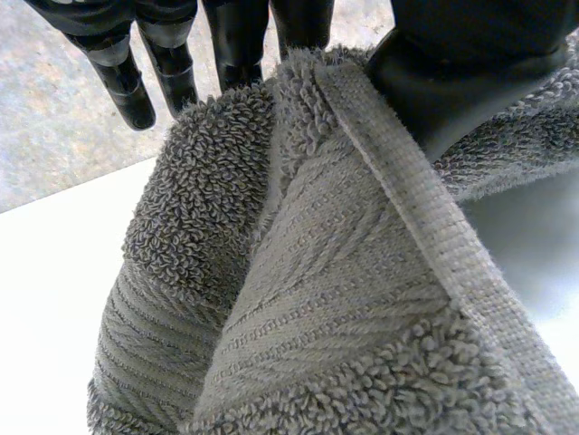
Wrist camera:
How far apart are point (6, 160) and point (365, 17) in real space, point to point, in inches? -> 31.1 inches
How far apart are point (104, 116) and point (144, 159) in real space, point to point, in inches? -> 4.1 inches
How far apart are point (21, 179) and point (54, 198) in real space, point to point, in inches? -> 2.5 inches
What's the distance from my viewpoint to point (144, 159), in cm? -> 70.6 centimetres
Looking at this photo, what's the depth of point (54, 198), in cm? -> 63.4 centimetres
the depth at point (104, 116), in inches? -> 25.6 inches
